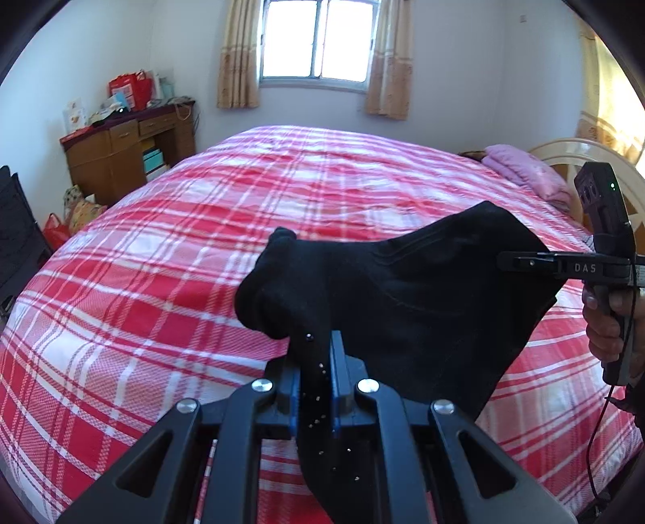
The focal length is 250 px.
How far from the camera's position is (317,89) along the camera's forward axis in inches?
66.59

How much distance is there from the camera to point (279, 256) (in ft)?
0.414

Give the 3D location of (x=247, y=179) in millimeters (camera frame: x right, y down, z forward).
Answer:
(-128, -182, 433)

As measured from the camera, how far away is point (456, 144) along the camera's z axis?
1812 mm

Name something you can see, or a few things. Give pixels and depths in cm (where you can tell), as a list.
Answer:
- wooden desk [129, 149]: 112.5 cm
- pink pillow [528, 169]
- black pants [423, 290]: 16.2 cm

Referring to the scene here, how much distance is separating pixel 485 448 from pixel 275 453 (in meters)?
0.127

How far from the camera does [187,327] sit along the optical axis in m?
0.182

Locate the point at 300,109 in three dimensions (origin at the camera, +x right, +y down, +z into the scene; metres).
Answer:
(-0.124, -1.455, 1.808)

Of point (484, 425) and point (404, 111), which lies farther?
point (404, 111)

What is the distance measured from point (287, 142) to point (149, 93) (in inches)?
72.53

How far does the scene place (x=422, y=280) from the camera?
0.541 feet

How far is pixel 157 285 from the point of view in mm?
205

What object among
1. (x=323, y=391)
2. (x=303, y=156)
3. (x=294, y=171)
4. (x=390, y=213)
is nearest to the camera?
(x=323, y=391)

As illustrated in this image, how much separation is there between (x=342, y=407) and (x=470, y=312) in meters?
0.144

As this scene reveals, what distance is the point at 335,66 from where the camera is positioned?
1.585 meters

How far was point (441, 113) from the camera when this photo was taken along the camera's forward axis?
1.655 meters

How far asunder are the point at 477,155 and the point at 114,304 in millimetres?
2031

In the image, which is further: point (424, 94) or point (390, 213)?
point (424, 94)
